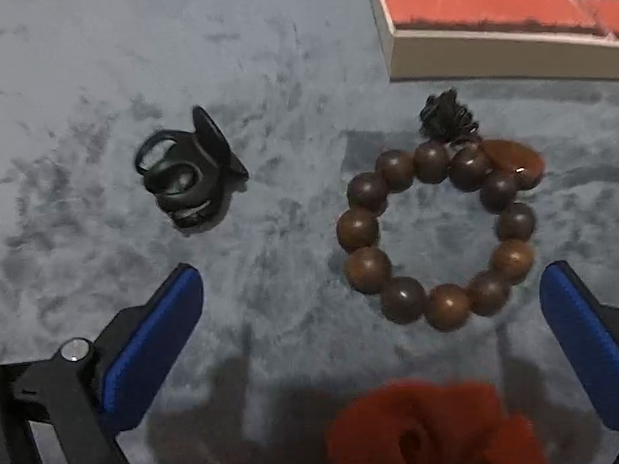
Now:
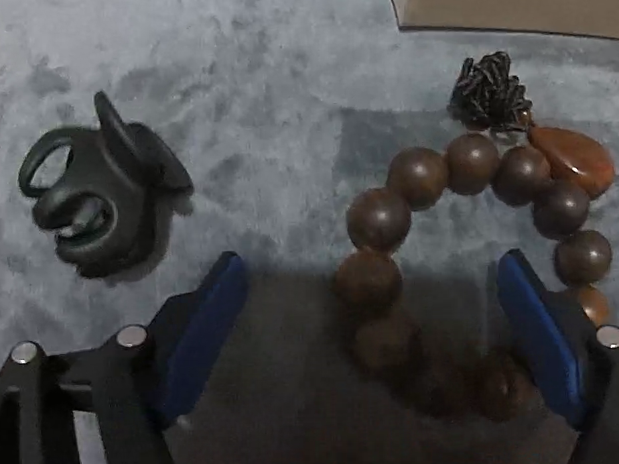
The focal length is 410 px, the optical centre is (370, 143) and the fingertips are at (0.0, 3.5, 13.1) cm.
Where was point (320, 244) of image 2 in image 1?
[329, 208]
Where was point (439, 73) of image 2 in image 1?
[416, 108]
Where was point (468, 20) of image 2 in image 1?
[439, 72]
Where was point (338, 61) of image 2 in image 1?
[347, 102]
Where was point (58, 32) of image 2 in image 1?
[149, 80]
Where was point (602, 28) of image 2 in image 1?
[554, 71]
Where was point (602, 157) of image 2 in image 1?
[535, 159]
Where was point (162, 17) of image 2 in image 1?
[227, 73]
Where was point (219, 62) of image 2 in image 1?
[268, 103]
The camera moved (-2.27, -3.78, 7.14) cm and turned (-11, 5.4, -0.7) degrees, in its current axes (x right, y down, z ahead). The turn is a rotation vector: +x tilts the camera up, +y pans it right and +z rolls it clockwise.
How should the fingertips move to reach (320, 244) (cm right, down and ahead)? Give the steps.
Same point in image 1: (329, 208)
Lens distortion: small
Without the rotation = (329, 208) rotated by (11, -5.4, 0.7) degrees = (290, 128)
Shift in y = 128 - 244 = -116 px
Pixels from centre = 128 - 143 = -15 px
Depth = (focal length × move down - pixels from centre × move ahead) / shift = (410 × (-3.78) - (-15) × 7.14) / (-116) = (-1549.8 - (-107.1)) / (-116) = -1442.7 / (-116) = 12.4 cm
Right of the camera = (x - centre x) × depth / focal length = (320 - 370) × 12.4 / 410 = -1.5 cm
Down from the camera = (y - centre y) × depth / focal length = (244 - 143) × 12.4 / 410 = 3.1 cm
From the fingertips = (right, down, depth) - fingertips = (-1.5, 3.1, 12.4) - (0.0, 3.5, 13.1) = (-1.5, -0.4, -0.7) cm
Between the fingers? yes
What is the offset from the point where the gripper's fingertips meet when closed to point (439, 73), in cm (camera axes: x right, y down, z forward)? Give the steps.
Same point in image 1: (416, 108)
Lens distortion: small
Without the rotation = (416, 108) rotated by (11, -5.4, 0.7) degrees = (379, 27)
Shift in x = 379 - 439 = -60 px
Pixels from centre = 379 - 370 = 9 px
Depth = (focal length × move right - pixels from centre × move ahead) / shift = (410 × (-2.27) - 9 × 7.14) / (-60) = (-930.7 - 64.26) / (-60) = -994.96 / (-60) = 16.6 cm
Right of the camera = (x - centre x) × depth / focal length = (439 - 370) × 16.6 / 410 = 2.8 cm
Down from the camera = (y - centre y) × depth / focal length = (73 - 143) × 16.6 / 410 = -2.8 cm
From the fingertips = (right, down, depth) - fingertips = (2.8, -2.8, 16.6) - (0.0, 3.5, 13.1) = (2.8, -6.3, 3.5) cm
Between the fingers? no
